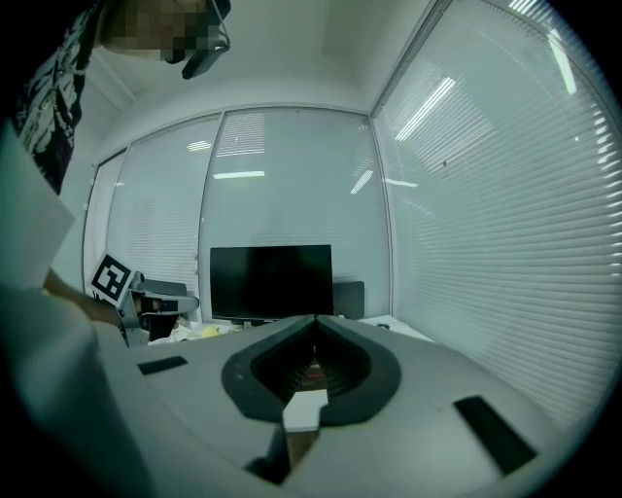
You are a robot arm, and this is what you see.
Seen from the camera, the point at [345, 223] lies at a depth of 912 mm.
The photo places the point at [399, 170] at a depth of 787 mm.
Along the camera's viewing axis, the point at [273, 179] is 882 mm out.
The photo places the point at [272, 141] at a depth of 904 mm.
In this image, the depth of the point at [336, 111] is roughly 990 mm.
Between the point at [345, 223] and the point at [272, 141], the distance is 786 mm.
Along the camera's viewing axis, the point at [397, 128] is 722 mm out.
